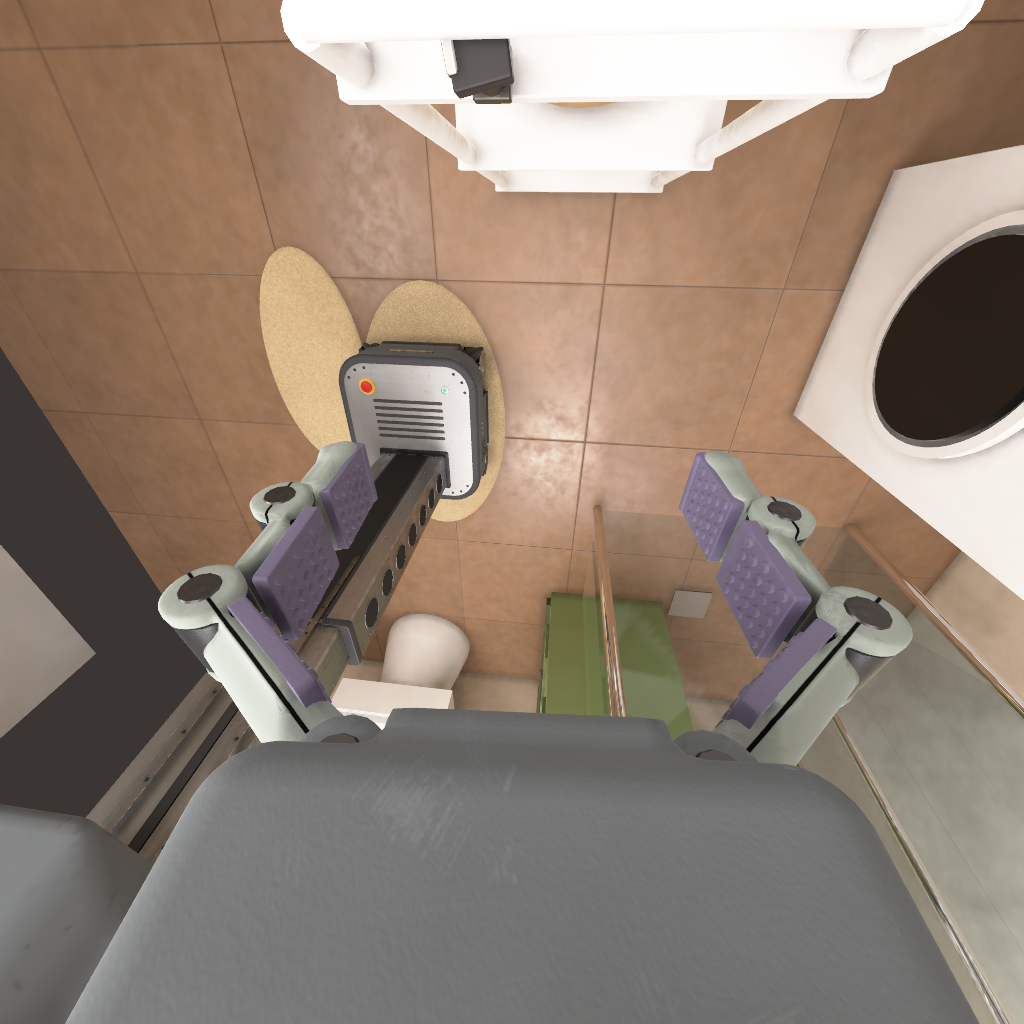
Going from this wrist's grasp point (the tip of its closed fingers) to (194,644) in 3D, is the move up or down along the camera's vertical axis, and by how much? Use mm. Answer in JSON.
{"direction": "down", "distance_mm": 40}

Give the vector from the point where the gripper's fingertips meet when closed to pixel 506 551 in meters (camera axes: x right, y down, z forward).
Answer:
(-0.030, 0.187, 1.671)

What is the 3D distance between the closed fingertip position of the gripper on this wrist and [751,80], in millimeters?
392

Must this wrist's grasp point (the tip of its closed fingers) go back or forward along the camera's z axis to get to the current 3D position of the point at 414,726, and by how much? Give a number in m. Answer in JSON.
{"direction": "back", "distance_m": 0.086}

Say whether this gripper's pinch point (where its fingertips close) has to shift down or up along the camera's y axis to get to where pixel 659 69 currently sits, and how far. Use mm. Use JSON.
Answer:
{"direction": "up", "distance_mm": 320}

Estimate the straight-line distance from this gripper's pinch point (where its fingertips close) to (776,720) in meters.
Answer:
0.094

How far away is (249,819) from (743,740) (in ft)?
0.232

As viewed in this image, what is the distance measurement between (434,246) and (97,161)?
3.244 ft

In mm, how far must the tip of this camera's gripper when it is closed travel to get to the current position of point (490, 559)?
1726

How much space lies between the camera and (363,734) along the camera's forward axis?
0.061 meters

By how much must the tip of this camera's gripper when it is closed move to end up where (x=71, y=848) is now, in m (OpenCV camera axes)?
(-0.339, 0.268, 0.172)

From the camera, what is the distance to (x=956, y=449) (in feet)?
2.526

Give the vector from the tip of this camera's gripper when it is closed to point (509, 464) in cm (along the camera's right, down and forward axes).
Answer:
(-1.5, -16.9, 142.9)

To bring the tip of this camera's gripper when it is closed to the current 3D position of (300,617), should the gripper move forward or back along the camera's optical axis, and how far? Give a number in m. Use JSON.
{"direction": "back", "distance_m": 0.040}

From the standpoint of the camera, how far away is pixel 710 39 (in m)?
0.298

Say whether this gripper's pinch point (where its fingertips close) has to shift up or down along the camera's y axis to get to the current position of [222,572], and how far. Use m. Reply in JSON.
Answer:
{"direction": "down", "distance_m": 0.026}

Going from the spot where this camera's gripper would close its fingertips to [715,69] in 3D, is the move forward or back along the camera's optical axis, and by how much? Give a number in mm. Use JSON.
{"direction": "forward", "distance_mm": 166}

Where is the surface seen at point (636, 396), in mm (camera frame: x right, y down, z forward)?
(416, -386, 1371)

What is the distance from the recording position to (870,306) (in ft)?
3.415

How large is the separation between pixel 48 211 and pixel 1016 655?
3.386 m
